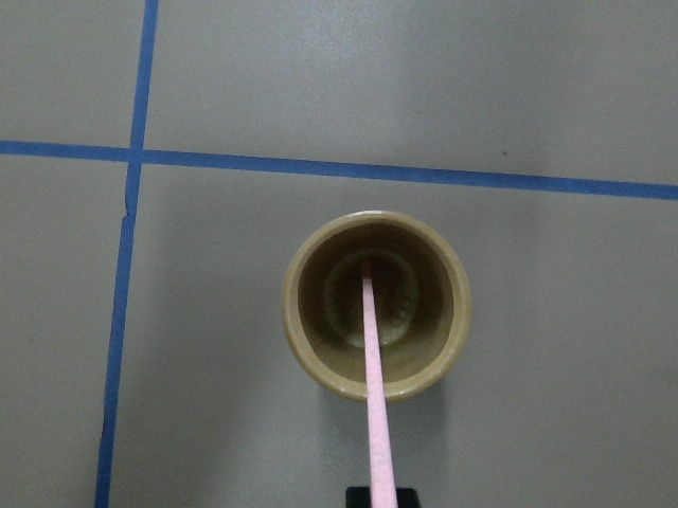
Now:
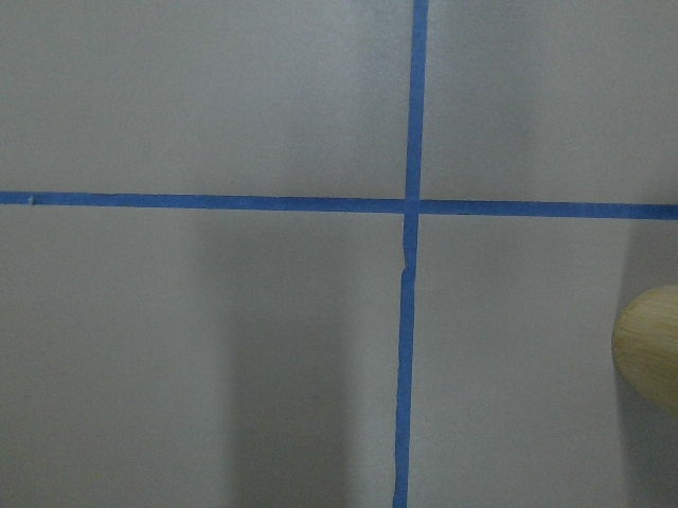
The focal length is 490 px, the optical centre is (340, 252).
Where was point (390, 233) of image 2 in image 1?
[113, 181]
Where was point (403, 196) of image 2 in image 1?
[127, 145]
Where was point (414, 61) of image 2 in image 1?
[147, 15]
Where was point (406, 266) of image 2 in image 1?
[127, 214]
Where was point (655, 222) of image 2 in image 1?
[363, 180]
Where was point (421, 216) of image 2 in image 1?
[143, 165]
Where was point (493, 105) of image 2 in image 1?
[218, 61]
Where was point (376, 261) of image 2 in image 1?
[98, 209]
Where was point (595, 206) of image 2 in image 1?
[309, 163]
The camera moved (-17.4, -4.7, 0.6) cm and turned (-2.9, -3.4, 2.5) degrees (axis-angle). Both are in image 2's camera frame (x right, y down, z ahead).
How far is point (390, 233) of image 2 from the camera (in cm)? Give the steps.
In image 1: (113, 181)
Lens distortion: small
Corrected for the turn = (113, 181) rotated by (2.9, 3.4, -2.5) degrees = (142, 167)
Shift in x = 142 - 390 = -248 px
Pixels from centre = 142 - 340 = -198 px
Depth = (focal length * move right - pixels from centre * move ahead) / shift = (490 * (-17.4) - (-198) * 0.6) / (-248) = (-8526 - (-118.8)) / (-248) = -8407.2 / (-248) = 33.9 cm
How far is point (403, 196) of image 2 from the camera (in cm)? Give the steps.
In image 1: (127, 145)
Lens distortion: small
Corrected for the turn = (127, 145) rotated by (2.9, 3.4, -2.5) degrees = (154, 130)
Shift in x = 154 - 403 = -249 px
Pixels from centre = 154 - 340 = -186 px
Depth = (focal length * move right - pixels from centre * move ahead) / shift = (490 * (-17.4) - (-186) * 0.6) / (-249) = (-8526 - (-111.6)) / (-249) = -8414.4 / (-249) = 33.8 cm
